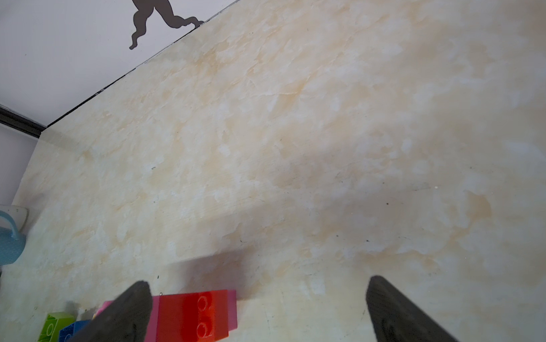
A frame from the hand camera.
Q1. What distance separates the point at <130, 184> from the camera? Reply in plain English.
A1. The distance from the camera to the point at <130, 184> is 368 mm.

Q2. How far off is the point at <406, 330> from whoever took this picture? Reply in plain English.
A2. From the viewpoint of this photo, the point at <406, 330> is 76 mm away.

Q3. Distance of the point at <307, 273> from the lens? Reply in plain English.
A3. The depth of the point at <307, 273> is 211 mm.

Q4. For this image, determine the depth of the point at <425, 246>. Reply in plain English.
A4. The camera sees the point at <425, 246> at a depth of 185 mm.

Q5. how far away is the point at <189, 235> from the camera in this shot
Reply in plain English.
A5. The point at <189, 235> lies at roughly 281 mm from the camera.

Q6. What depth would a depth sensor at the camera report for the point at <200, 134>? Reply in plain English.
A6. Along the camera's viewing axis, the point at <200, 134> is 339 mm out.

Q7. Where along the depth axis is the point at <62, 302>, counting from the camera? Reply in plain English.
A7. The range from the camera to the point at <62, 302> is 333 mm.

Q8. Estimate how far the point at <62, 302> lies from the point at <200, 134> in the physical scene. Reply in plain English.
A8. The distance of the point at <200, 134> from the point at <62, 302> is about 324 mm.

